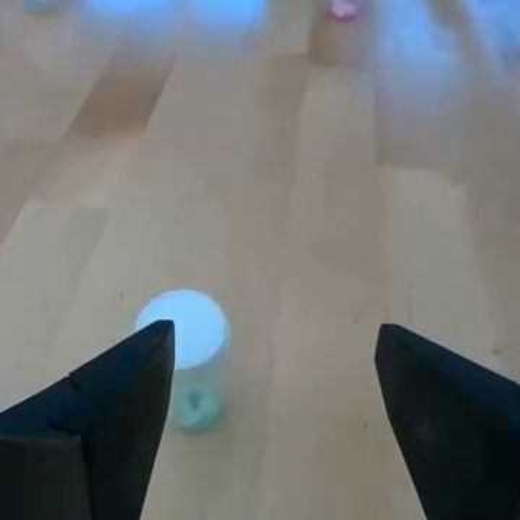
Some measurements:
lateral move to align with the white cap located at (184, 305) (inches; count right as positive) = -1.0
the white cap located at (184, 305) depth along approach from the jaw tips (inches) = 1.2
